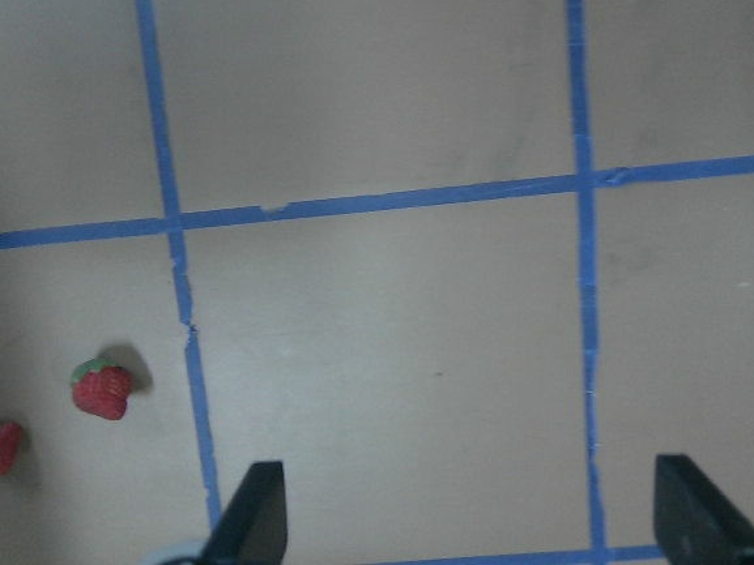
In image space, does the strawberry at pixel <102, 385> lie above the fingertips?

yes

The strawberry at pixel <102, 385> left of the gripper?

yes

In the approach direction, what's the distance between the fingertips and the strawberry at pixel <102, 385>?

198 mm

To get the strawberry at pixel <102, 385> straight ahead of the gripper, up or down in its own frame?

down

